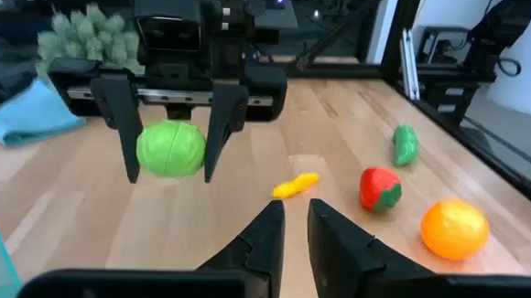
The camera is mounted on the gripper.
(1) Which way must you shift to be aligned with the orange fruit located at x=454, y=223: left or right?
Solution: The orange fruit located at x=454, y=223 lies to the gripper's right.
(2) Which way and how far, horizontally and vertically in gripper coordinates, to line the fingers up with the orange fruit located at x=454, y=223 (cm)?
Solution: Aligning the claw with the orange fruit located at x=454, y=223 in the gripper's frame takes 15.2 cm right and 8.4 cm down.
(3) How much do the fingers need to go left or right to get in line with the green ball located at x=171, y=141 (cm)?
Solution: Taken left-right from the claw, the green ball located at x=171, y=141 is located 8.1 cm left.
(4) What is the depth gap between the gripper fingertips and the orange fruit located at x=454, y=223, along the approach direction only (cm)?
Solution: The remaining forward travel before the fingers are even with the orange fruit located at x=454, y=223 is 12.8 cm.
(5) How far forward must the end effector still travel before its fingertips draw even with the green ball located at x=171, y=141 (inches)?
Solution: Moving straight along its axis, the tool tip reaches the level of the green ball located at x=171, y=141 after 4.3 in.
